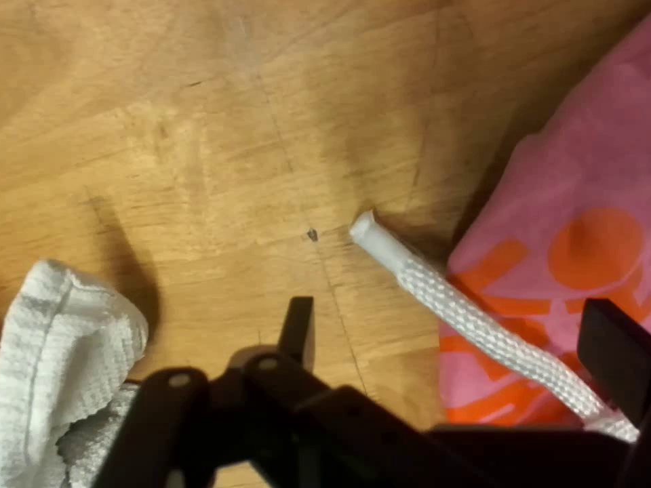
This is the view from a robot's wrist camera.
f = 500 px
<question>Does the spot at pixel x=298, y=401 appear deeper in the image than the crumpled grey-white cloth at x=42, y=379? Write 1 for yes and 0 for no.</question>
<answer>0</answer>
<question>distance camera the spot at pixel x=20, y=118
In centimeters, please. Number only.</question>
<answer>23.0</answer>
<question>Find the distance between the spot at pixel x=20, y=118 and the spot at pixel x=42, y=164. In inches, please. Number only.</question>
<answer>0.8</answer>
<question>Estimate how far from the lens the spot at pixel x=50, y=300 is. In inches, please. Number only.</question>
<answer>8.4</answer>
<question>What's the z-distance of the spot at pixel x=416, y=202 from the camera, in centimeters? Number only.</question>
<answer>22.6</answer>
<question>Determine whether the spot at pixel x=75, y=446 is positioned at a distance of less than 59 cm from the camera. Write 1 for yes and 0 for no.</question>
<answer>1</answer>
